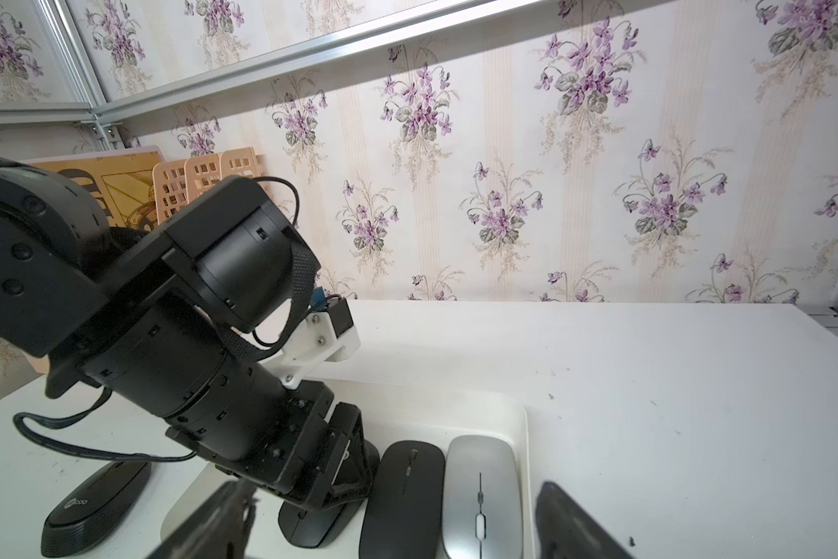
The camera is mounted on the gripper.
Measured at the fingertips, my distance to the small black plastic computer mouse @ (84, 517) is 0.348m.
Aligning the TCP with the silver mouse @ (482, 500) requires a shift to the right.
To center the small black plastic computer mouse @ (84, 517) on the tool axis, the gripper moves 0.258m left and 0.198m down.
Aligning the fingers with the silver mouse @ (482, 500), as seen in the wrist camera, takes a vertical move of 0.154m down.
